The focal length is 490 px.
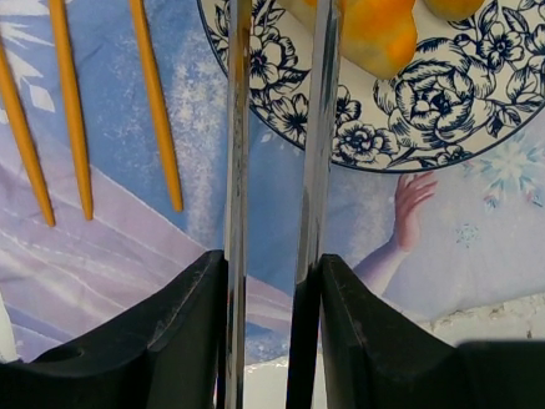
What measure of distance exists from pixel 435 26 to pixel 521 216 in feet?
0.415

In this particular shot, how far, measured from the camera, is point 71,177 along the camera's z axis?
0.289m

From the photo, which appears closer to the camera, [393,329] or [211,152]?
[393,329]

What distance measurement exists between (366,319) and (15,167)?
0.260 metres

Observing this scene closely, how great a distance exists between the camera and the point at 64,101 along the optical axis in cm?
27.8

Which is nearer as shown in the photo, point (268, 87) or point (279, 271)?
point (268, 87)

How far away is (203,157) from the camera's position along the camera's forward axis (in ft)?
0.941

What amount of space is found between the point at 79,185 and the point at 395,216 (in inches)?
7.43

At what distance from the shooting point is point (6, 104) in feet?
0.910

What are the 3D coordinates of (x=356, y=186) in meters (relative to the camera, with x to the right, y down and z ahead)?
(0.050, -0.011, 0.290)

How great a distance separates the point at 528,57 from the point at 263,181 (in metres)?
0.165

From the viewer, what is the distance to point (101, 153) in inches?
11.28

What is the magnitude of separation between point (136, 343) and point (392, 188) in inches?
9.16

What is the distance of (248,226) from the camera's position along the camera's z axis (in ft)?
0.970

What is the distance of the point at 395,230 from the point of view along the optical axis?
295 millimetres

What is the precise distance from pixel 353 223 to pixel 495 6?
14.7 centimetres

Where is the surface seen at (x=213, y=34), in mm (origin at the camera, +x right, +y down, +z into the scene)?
(-30, -88, 254)

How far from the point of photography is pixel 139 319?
0.303 feet

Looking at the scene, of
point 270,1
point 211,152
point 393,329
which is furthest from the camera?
point 211,152

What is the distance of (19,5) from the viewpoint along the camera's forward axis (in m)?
0.270

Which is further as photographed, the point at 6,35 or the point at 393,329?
the point at 6,35

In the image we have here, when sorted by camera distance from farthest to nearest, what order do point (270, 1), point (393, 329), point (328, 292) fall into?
1. point (270, 1)
2. point (328, 292)
3. point (393, 329)

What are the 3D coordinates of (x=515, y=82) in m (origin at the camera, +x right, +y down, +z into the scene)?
(0.137, -0.069, 0.269)
